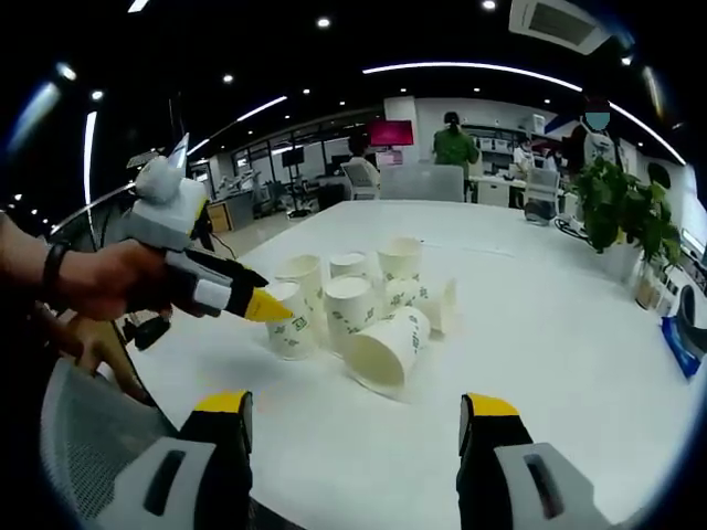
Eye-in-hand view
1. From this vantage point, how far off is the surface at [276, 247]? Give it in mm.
684 millimetres
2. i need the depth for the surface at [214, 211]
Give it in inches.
156.4 inches
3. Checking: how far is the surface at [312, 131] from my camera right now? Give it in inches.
180.3 inches
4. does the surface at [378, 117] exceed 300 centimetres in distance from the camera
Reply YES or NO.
YES
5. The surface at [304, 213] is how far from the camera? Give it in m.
4.208 metres
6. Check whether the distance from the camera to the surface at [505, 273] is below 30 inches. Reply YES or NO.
YES
